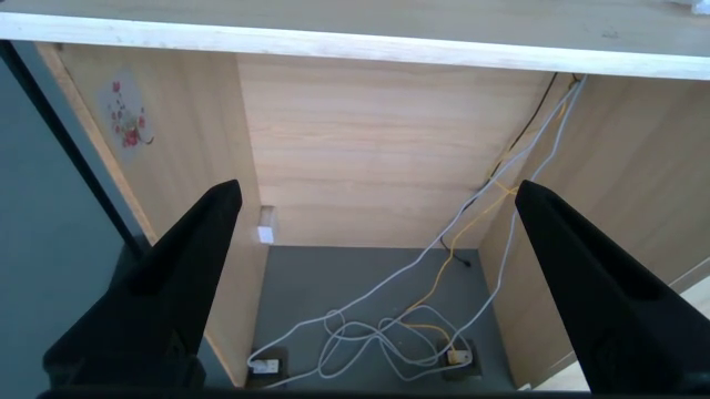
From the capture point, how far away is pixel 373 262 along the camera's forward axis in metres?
1.277

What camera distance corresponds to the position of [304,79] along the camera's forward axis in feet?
2.690

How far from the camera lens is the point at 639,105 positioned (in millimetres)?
686

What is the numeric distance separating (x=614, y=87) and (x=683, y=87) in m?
0.142

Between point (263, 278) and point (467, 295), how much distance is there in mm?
667

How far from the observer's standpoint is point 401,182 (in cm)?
107.7

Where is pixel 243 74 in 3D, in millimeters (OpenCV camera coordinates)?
(-244, -295, 801)

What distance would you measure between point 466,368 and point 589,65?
105.2 cm

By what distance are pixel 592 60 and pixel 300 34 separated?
158 mm

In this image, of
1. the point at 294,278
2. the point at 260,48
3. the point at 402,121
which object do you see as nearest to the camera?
the point at 260,48

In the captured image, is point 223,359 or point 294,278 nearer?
point 223,359

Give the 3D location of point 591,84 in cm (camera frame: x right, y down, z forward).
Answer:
(50.0, -27.1, 79.3)

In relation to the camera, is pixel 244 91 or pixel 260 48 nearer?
pixel 260 48

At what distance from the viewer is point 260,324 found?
1.120m

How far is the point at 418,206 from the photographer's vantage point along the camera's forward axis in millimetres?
1158

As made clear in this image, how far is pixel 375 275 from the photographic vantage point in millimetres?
1248

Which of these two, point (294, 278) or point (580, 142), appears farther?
point (294, 278)

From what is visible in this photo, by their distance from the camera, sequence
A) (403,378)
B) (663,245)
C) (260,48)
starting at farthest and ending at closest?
1. (403,378)
2. (663,245)
3. (260,48)

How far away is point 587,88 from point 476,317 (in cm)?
72.4

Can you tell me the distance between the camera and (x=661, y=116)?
0.643 metres

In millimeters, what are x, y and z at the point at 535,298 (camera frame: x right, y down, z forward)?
(473, 231, 994)

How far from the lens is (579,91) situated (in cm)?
82.6

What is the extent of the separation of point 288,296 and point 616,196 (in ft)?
2.953
